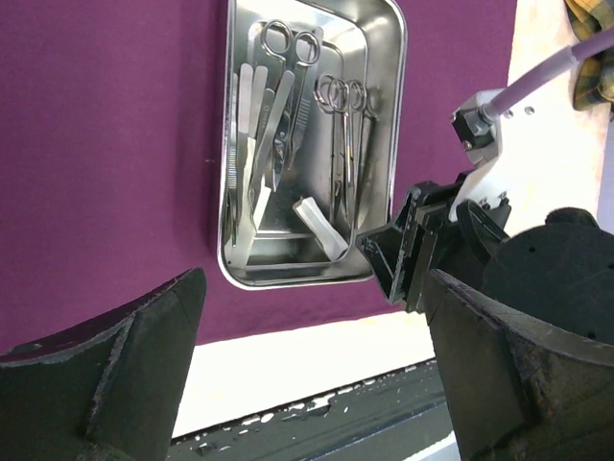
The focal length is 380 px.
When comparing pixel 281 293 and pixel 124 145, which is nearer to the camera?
pixel 124 145

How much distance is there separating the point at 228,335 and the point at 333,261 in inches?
4.64

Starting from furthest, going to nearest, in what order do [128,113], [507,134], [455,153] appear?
[455,153] > [128,113] > [507,134]

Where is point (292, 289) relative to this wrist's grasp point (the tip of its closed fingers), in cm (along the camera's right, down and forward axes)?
(-1.9, 3.4, 19.4)

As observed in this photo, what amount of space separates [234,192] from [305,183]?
71mm

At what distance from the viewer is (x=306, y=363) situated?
1.194 feet

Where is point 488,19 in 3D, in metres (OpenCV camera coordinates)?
(0.213, -0.255, 0.447)

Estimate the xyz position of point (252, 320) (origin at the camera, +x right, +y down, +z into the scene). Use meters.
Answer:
(-0.051, 0.077, 0.325)

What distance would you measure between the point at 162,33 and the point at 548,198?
0.578 metres

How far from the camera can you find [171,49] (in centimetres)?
26.5

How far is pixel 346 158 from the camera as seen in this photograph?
357 millimetres

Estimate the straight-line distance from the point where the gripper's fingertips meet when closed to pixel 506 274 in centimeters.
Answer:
8.1

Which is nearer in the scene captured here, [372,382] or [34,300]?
[34,300]

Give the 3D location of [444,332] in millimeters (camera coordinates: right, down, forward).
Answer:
(44, 34, 123)

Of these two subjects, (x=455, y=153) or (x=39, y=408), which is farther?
(x=455, y=153)

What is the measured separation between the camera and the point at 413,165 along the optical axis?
0.408m

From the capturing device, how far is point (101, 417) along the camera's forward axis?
0.078 m

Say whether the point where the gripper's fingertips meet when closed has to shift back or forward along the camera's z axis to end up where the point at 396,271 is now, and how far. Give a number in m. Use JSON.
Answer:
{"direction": "forward", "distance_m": 0.133}

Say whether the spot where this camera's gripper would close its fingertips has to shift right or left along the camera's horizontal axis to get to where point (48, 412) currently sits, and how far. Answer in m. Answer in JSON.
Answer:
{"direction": "left", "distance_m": 0.046}

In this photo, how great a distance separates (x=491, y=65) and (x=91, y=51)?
43.7 centimetres

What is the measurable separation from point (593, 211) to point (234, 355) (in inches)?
27.33

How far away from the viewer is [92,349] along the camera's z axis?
75 millimetres

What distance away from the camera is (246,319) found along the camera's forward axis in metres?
0.321

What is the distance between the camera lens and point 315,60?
12.85 inches

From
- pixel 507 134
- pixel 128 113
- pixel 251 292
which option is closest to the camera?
pixel 507 134

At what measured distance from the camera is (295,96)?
32.0 centimetres

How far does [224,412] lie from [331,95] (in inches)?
11.66
